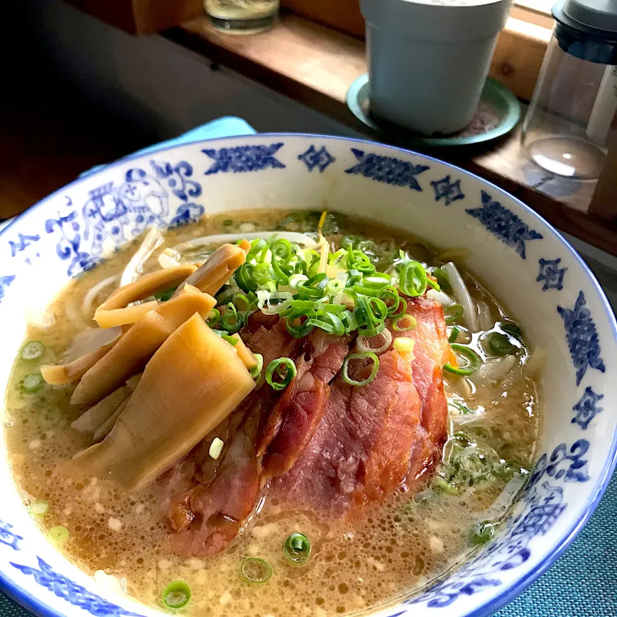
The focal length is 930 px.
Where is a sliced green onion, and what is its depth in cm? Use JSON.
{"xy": [468, 357], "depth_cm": 33.3}
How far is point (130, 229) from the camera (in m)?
0.374
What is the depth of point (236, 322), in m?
0.308
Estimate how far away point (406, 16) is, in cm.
36.0
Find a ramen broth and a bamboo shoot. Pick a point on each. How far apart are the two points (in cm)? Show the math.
Ramen broth: at (340, 545), depth ≈ 28.2 cm
Bamboo shoot: at (171, 406), depth ≈ 28.4 cm
Difference across the image ≈ 6.6 cm
Depth difference = 28.4 - 28.2 = 0.2 cm
Total distance = sqrt(difference across the image^2 + depth difference^2) = sqrt(6.6^2 + 0.2^2) = 6.6 cm
